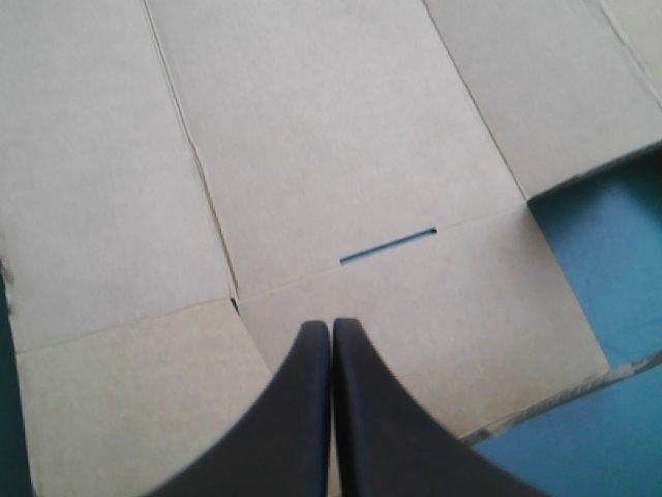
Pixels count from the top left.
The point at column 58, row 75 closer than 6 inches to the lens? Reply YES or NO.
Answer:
NO
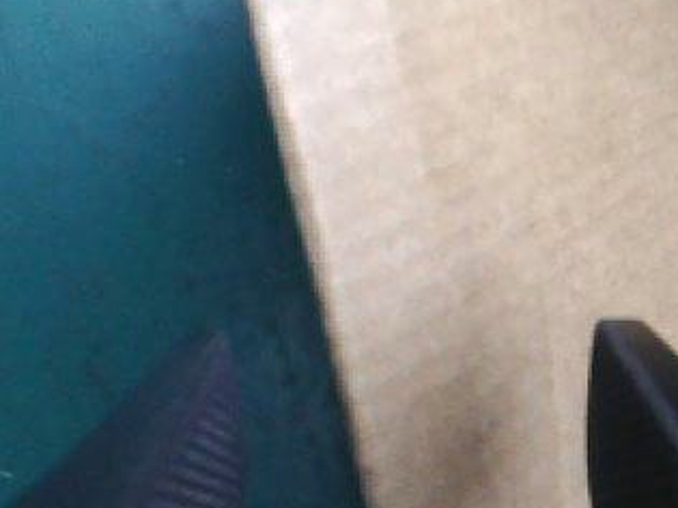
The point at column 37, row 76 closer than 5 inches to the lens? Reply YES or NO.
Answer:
NO
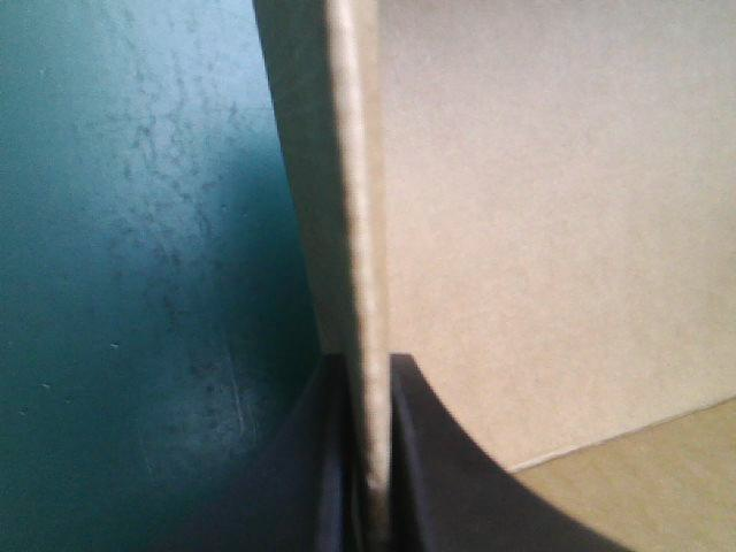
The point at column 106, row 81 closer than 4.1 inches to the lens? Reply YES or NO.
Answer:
NO
